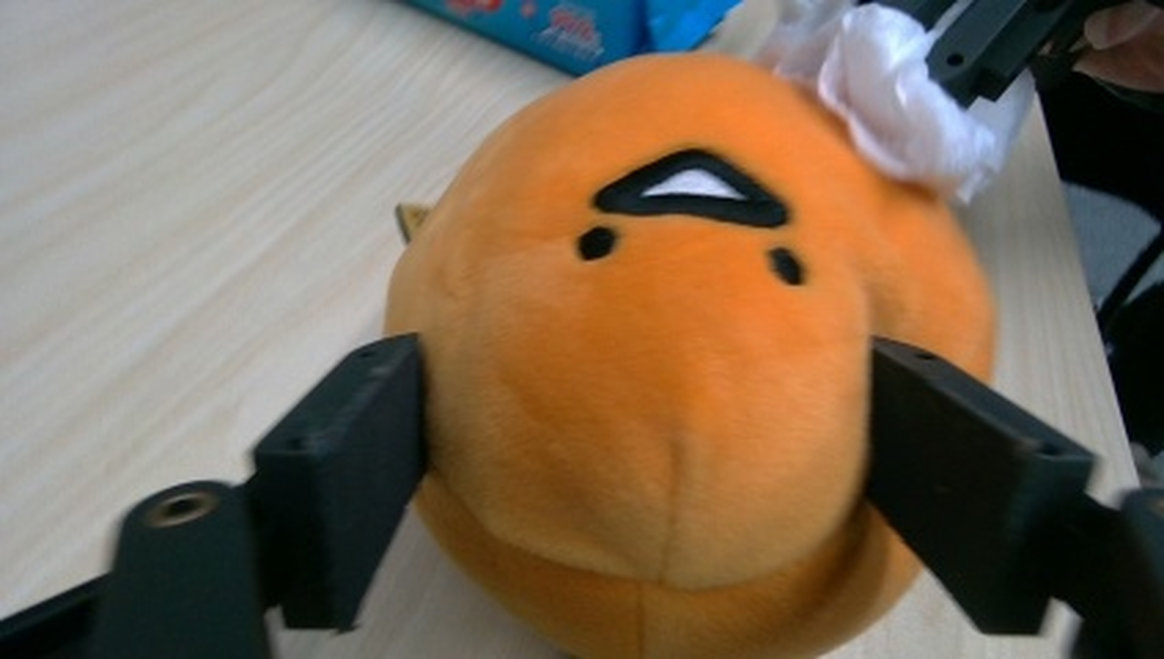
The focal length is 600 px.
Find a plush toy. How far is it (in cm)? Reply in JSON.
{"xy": [687, 372], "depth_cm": 7.4}
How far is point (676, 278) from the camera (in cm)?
7.9
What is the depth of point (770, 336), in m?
0.077
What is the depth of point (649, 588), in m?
0.080
